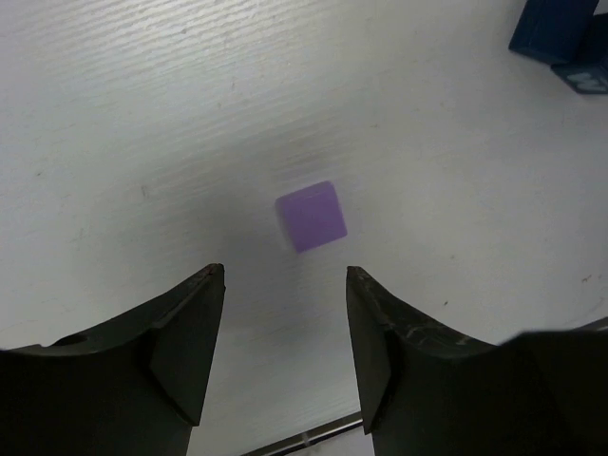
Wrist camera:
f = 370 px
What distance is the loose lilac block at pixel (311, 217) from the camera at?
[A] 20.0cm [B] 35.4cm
A

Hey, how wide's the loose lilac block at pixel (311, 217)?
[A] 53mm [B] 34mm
B

